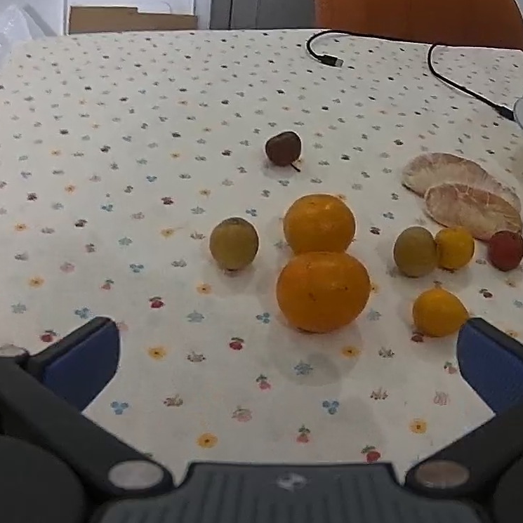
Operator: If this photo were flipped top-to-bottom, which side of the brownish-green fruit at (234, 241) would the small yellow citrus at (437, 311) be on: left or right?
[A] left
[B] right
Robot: [B] right
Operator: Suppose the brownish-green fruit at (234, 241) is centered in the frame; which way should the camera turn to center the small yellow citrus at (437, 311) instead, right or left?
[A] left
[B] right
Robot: [B] right
